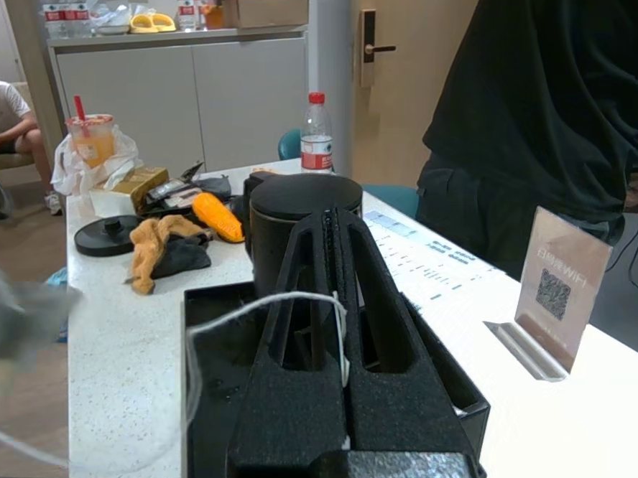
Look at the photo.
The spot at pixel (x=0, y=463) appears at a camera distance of 1.37 m.
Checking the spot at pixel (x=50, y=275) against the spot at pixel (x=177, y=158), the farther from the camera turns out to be the spot at pixel (x=50, y=275).
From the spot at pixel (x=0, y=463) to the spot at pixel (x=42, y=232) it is 1.86 m.
